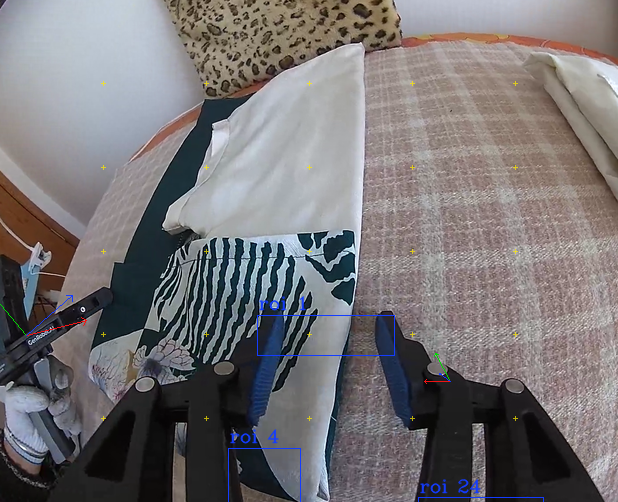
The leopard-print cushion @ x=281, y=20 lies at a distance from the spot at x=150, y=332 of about 430mm.
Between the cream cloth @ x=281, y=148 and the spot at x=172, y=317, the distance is 165mm.
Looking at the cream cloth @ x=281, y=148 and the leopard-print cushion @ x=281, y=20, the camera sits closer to the cream cloth.
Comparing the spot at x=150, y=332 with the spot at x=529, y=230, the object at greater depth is the spot at x=150, y=332.
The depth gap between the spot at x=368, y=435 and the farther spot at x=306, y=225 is 68mm.
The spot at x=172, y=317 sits 164mm from the camera.
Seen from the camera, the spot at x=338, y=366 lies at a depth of 108mm.
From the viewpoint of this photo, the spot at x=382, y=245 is 142mm away.
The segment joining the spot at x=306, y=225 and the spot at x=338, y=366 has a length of 88mm.
